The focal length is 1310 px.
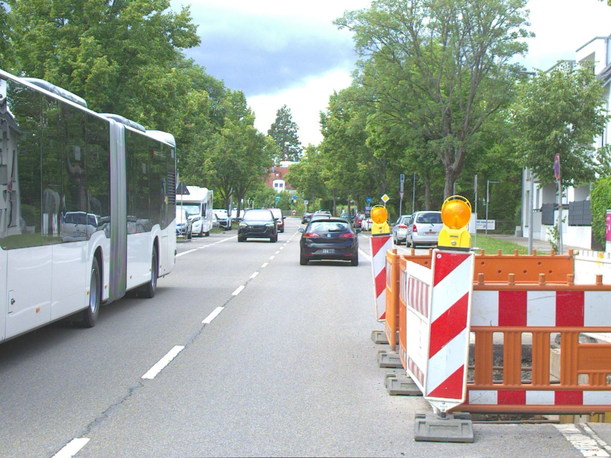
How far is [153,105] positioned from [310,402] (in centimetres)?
3940

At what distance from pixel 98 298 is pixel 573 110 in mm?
24136

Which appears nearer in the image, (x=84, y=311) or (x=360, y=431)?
(x=360, y=431)

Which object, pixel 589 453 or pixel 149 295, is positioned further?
pixel 149 295

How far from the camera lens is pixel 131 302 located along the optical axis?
72.0ft

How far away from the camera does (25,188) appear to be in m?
16.9

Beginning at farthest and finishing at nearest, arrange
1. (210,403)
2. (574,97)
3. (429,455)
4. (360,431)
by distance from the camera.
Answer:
(574,97), (210,403), (360,431), (429,455)

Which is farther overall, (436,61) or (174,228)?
(436,61)

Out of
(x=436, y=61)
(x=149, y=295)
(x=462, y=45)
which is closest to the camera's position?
(x=149, y=295)

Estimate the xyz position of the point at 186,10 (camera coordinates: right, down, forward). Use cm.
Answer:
(-464, -846, 5085)

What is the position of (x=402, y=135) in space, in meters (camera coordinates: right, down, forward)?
(5.23, -5.03, 70.92)

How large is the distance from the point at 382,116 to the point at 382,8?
10608 millimetres

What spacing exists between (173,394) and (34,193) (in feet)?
21.2

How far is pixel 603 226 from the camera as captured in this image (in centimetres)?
5505

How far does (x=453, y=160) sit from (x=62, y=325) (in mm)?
65560

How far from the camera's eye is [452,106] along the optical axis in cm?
6818

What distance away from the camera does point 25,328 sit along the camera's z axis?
12.6m

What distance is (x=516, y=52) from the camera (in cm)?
6748

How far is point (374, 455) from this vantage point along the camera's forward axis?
28.0 ft

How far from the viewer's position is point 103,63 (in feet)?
157

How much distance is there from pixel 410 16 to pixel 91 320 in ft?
186

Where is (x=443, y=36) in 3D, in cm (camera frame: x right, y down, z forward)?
(716, -990, 6781)

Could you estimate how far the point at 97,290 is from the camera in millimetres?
16496
